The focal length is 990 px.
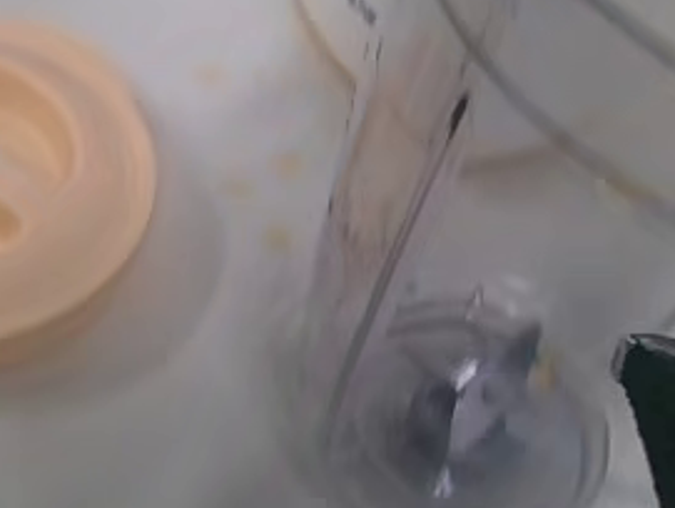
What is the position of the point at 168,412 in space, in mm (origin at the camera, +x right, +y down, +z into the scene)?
(-47, 44, 270)

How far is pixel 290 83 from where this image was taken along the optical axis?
36.7 cm

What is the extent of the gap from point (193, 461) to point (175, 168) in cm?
10.7

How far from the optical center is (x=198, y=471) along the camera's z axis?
0.859 ft

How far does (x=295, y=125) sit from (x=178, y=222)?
0.065m

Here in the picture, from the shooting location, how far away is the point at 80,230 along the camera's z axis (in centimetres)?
28.6

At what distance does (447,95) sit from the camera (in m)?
0.153

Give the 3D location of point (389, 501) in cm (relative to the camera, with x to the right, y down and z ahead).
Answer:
(1.4, 6.7, 27.1)

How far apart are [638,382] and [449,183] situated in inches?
2.55

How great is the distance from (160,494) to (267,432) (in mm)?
36

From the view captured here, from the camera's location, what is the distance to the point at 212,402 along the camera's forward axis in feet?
0.905

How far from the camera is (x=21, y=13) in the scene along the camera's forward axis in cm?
35.5

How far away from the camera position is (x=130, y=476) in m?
0.255

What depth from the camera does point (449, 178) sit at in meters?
0.162

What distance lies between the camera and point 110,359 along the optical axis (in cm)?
27.4

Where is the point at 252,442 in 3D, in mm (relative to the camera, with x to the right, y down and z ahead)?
(-23, 52, 272)
